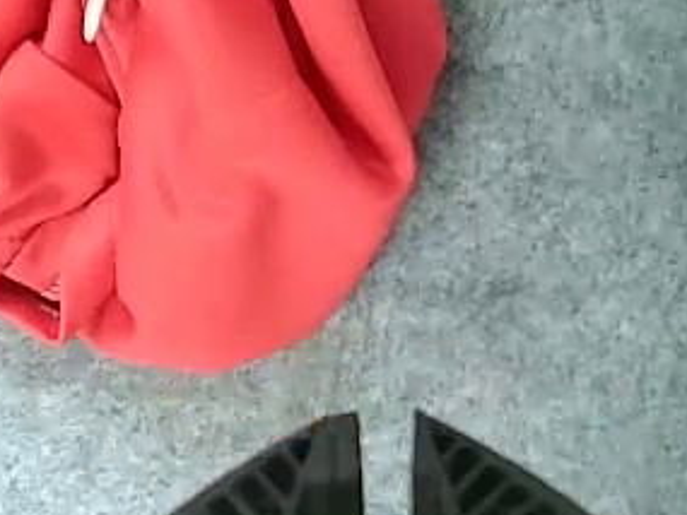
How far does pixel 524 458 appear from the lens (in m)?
0.25

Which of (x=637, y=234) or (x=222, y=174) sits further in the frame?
(x=637, y=234)

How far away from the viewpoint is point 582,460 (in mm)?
250

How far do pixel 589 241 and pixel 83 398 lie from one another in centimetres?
12.5

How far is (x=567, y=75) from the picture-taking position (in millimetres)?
241

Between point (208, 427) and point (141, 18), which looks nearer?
point (141, 18)

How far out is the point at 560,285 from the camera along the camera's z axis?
24.7 cm

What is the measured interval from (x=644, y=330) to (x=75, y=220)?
0.420ft

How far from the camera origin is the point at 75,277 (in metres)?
0.22

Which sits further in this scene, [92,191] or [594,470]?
[594,470]

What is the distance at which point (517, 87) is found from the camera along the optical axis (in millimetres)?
244

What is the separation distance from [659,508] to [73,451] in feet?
0.46

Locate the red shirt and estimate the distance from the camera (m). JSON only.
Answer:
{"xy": [90, 22], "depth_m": 0.197}

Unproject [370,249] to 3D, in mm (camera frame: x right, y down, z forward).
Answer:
(5, -2, 215)

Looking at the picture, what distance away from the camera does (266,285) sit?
0.22 m

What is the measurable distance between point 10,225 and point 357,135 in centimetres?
7.9

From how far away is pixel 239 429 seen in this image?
259mm

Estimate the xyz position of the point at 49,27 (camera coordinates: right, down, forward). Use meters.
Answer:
(-0.055, -0.043, 0.211)
